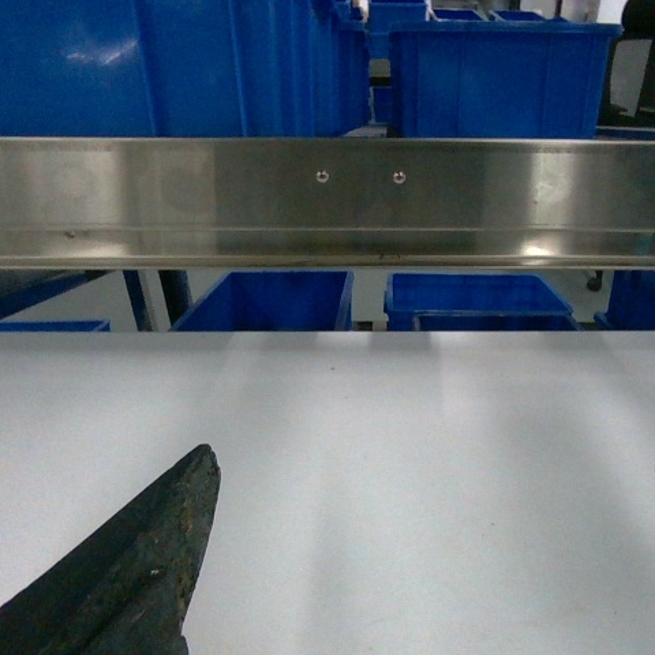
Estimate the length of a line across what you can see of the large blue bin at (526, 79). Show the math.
Physical size ≈ 31.6 cm
Endpoints: (393, 79), (603, 79)
Apparent size = 603 - 393 = 210 px
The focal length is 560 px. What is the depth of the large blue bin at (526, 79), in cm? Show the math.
Distance from the camera = focal length * physical size / apparent size = 560 * 31.6 / 210 = 84.3 cm
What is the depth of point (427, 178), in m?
0.413
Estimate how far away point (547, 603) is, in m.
0.286
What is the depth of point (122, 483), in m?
0.356
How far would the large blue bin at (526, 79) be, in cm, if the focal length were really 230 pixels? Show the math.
Distance from the camera = focal length * physical size / apparent size = 230 * 31.6 / 210 = 34.6 cm
